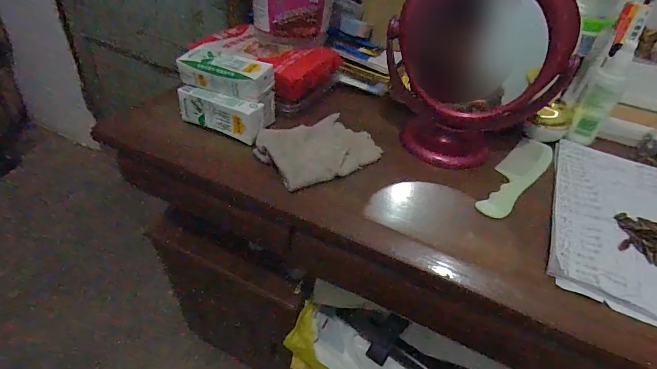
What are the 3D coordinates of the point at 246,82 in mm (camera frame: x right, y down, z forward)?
(-102, -128, 474)

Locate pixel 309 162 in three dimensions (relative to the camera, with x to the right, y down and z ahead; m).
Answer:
(-0.023, -0.027, 0.458)

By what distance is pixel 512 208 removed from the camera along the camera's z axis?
443 millimetres

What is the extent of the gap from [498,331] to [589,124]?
333 millimetres

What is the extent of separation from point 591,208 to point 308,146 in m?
0.350

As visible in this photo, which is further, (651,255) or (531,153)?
(531,153)

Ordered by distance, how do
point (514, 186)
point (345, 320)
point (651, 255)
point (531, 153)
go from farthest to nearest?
point (345, 320)
point (531, 153)
point (514, 186)
point (651, 255)

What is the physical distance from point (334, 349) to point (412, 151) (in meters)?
0.338

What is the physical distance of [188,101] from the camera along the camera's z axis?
1.673ft

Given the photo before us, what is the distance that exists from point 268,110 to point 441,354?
458 mm

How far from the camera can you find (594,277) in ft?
1.222

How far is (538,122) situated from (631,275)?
26.3cm

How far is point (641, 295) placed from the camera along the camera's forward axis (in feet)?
1.188

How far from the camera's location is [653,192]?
49.6 cm

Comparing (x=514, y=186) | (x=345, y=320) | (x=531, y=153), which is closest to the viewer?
(x=514, y=186)

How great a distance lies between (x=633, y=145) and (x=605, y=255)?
0.967 ft

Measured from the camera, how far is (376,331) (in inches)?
24.37

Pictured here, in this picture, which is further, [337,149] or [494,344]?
[494,344]

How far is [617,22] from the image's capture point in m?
0.589

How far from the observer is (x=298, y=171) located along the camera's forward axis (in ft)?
1.464

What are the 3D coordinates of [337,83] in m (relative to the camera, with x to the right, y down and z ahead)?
(0.014, -0.167, 0.630)

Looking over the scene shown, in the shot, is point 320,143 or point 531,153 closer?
point 320,143

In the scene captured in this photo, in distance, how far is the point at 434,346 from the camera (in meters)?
0.601
